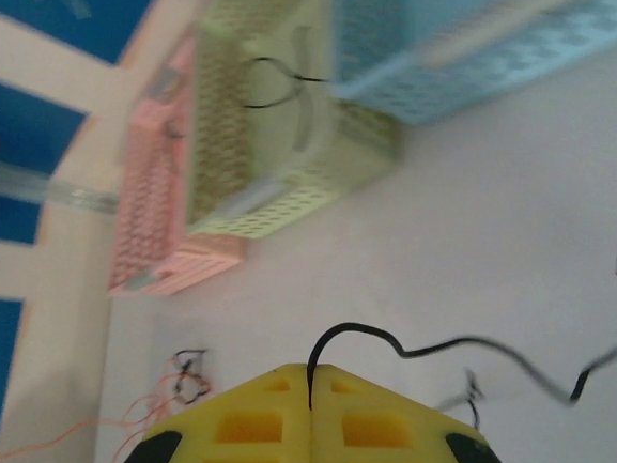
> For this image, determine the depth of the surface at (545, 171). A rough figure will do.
Approximately 243 millimetres
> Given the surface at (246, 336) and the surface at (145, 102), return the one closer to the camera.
The surface at (246, 336)
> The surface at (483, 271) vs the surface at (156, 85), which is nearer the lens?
The surface at (483, 271)
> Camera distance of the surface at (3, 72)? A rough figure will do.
Approximately 605 millimetres
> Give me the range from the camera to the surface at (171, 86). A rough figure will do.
Approximately 589 millimetres
